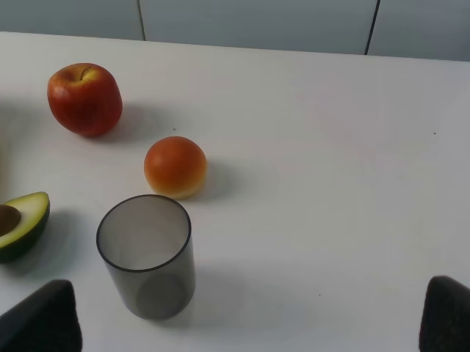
Q1. What would you say the width of the grey translucent cup near (x=147, y=253) is? Report lengths in centimeters. Return JSON.
A1. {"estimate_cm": 6.4}

Q2. So how long's the grey translucent cup near (x=147, y=253)? Report lengths in centimeters. Return JSON.
A2. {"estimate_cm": 10.5}

Q3. How far from the camera would you say the grey translucent cup near (x=147, y=253) is? Report lengths in centimeters. Return JSON.
A3. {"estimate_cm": 39.6}

